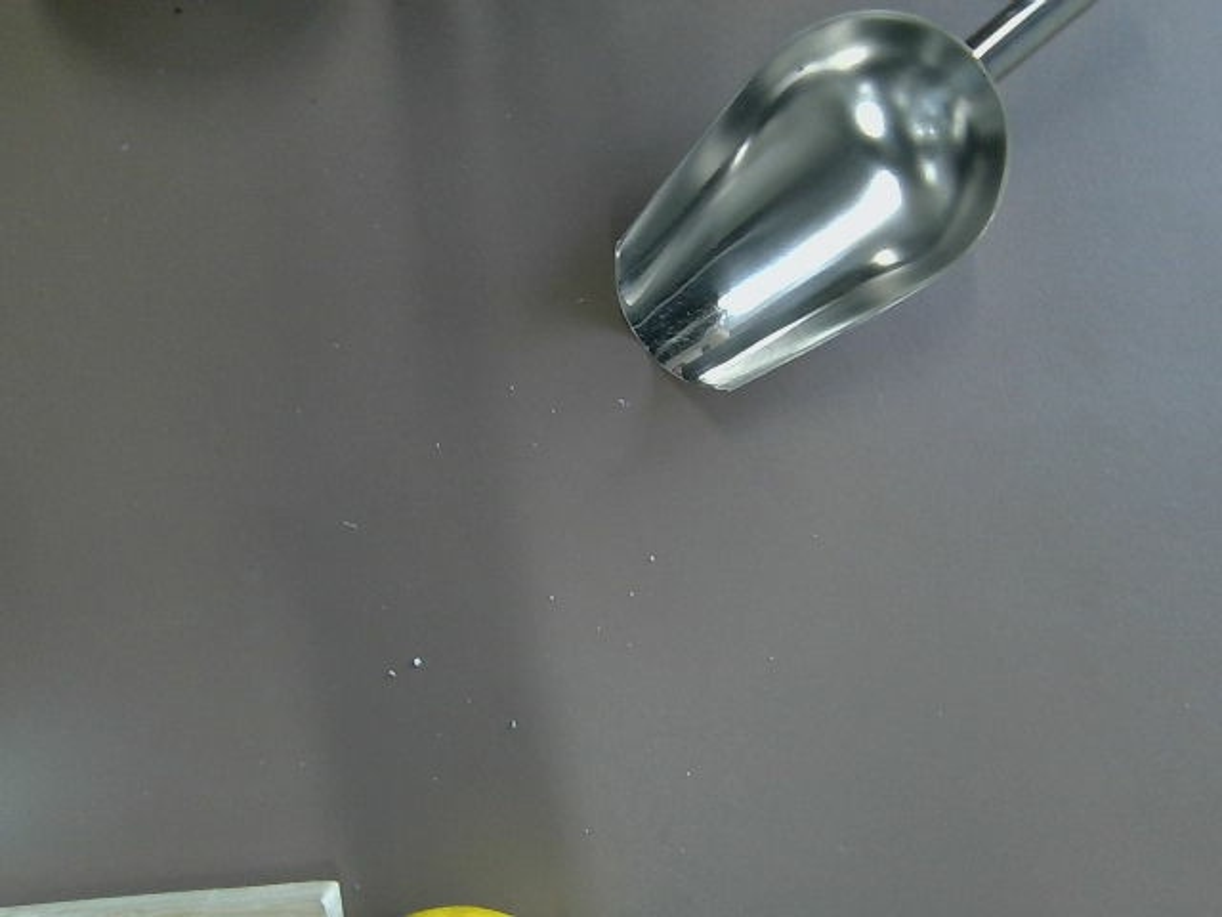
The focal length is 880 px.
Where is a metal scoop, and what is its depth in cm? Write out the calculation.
Location: (823, 190)
Edge pixels: (762, 68), (954, 260)
Size in pixels = √((954 - 762)² + (260 - 68)²) = 272 px
Physical size ≈ 9.5 cm
Depth = focal length × physical size / size in pixels = 880 × 9.5 / 272 = 30.7 cm
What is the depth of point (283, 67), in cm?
34.9
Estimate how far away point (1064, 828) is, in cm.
34.7
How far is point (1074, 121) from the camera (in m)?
0.342
